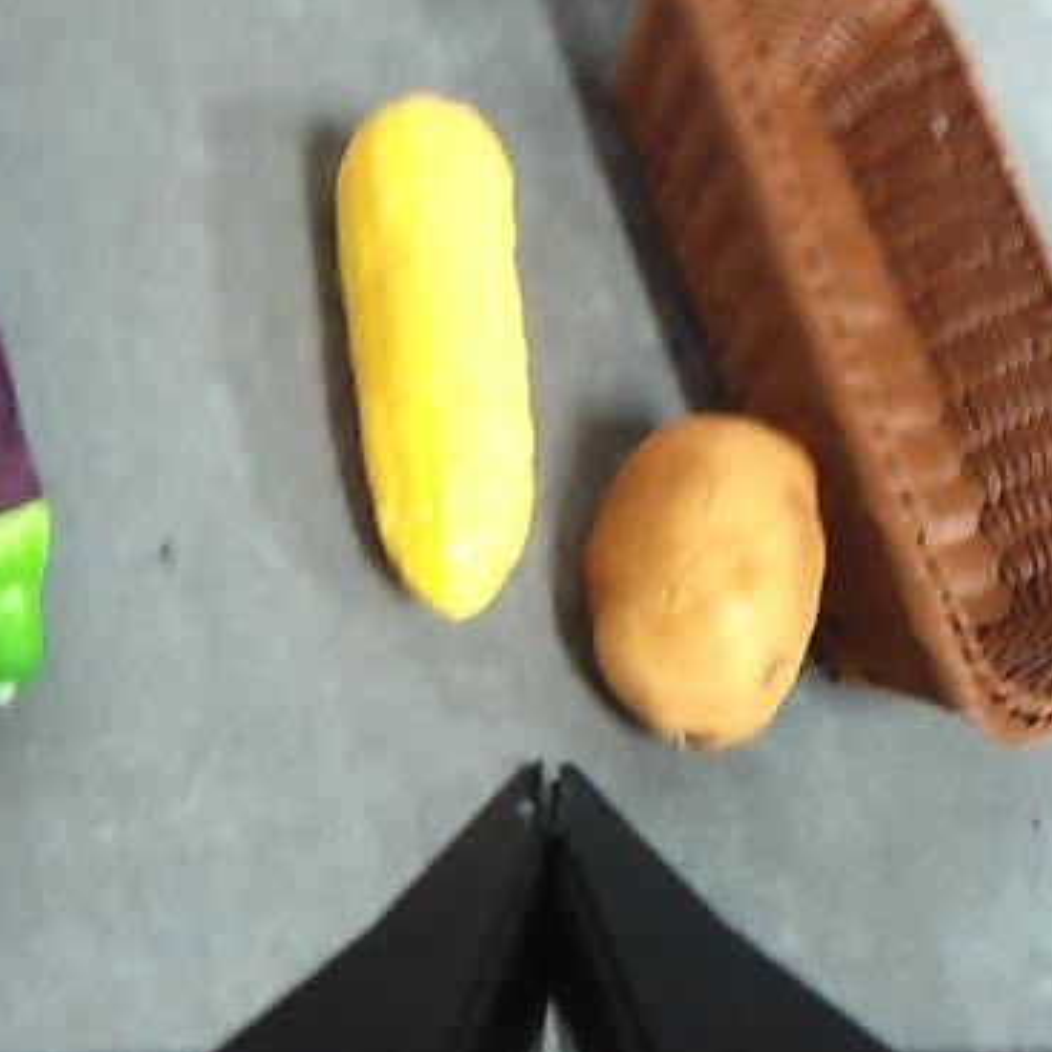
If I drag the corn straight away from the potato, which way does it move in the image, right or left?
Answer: left
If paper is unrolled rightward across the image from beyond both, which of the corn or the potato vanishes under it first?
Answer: the corn
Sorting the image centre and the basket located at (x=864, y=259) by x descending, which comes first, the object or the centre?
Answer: the object
